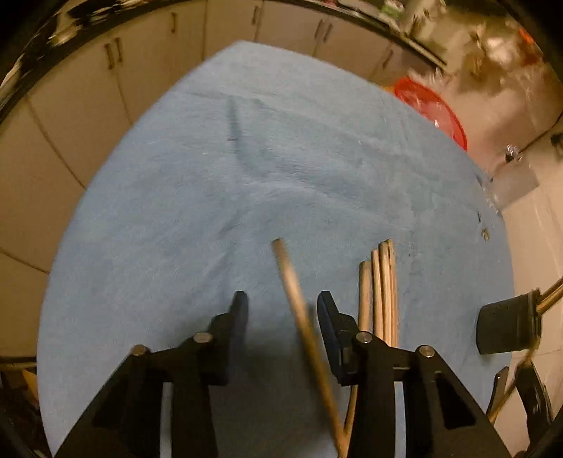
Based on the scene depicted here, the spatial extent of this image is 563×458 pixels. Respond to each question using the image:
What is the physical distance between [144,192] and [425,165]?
33.9cm

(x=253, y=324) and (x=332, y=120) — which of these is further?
(x=332, y=120)

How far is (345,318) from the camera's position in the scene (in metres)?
0.094

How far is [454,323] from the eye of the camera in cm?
17.0

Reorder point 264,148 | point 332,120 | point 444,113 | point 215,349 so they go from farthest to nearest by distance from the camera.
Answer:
point 444,113, point 332,120, point 264,148, point 215,349

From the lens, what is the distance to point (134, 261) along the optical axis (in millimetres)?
123

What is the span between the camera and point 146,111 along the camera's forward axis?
16.7 cm

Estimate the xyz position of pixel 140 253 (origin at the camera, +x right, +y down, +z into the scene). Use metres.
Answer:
(-0.096, 0.008, 0.126)

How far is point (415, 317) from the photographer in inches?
6.30

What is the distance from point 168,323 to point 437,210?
30.1cm

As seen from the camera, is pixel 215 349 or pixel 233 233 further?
pixel 233 233

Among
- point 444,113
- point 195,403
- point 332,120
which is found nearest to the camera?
point 195,403

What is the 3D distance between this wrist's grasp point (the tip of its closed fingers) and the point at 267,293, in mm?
12

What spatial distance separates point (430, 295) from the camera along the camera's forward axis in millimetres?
172

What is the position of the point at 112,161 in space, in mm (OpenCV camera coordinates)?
(-152, -73, 141)

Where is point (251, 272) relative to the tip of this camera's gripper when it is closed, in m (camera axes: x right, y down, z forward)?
(-0.019, -0.015, 0.011)

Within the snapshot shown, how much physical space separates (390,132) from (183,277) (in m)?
0.306

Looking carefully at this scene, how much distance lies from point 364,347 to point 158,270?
0.127m

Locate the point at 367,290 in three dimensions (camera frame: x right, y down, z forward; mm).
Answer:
(67, 38, 155)

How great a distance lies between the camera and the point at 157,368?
0.204 ft

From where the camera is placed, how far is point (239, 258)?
0.142m

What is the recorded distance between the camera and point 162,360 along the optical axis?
6.6 centimetres

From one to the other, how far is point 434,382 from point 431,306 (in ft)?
0.505

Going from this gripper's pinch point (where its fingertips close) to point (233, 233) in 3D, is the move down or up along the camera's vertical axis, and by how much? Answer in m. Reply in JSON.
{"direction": "up", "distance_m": 0.041}

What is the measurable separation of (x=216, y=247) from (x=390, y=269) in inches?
5.50

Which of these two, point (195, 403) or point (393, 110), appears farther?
point (393, 110)

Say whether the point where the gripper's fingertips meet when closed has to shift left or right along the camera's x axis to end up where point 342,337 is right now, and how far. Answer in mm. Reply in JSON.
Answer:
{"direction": "right", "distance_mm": 25}
